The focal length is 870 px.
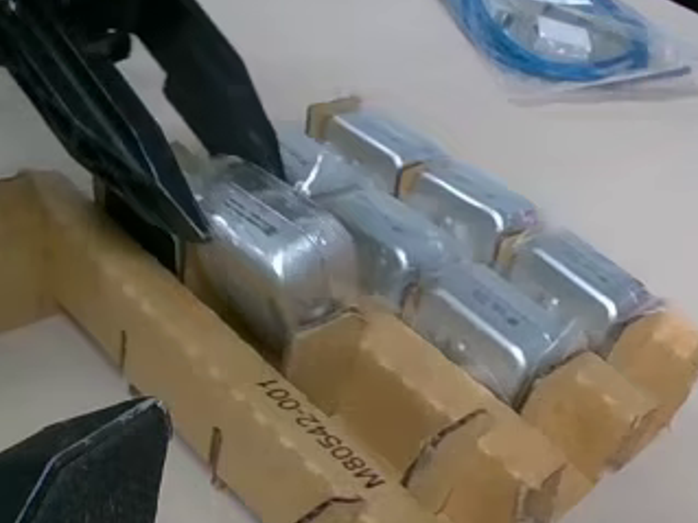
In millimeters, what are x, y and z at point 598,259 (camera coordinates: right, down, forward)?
(82, -1, 285)

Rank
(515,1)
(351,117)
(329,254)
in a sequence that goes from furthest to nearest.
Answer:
(515,1)
(351,117)
(329,254)

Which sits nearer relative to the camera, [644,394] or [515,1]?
[644,394]

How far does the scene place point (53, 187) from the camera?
262mm

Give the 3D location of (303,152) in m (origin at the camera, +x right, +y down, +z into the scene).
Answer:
(-0.015, -0.035, 0.292)

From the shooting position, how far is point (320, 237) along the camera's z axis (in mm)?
233

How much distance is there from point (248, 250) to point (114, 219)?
5.8 cm

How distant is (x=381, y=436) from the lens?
24.3 cm

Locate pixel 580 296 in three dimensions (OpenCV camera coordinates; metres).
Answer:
(0.073, 0.011, 0.270)

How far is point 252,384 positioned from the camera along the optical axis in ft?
0.731

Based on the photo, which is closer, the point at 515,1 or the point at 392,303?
the point at 392,303

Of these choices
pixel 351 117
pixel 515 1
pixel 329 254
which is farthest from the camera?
pixel 515 1

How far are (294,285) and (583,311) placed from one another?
9.9 centimetres

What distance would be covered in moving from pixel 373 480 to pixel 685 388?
119mm

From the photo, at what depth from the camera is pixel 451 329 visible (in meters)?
0.248

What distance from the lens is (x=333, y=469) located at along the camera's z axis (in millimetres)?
204

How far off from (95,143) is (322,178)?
0.266 feet

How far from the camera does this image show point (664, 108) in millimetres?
520

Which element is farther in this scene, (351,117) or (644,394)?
(351,117)

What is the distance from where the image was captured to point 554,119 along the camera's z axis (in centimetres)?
48.1

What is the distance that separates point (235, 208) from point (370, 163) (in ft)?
0.302

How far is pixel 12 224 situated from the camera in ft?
0.838

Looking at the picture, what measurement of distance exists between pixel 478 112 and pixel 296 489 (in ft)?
0.987
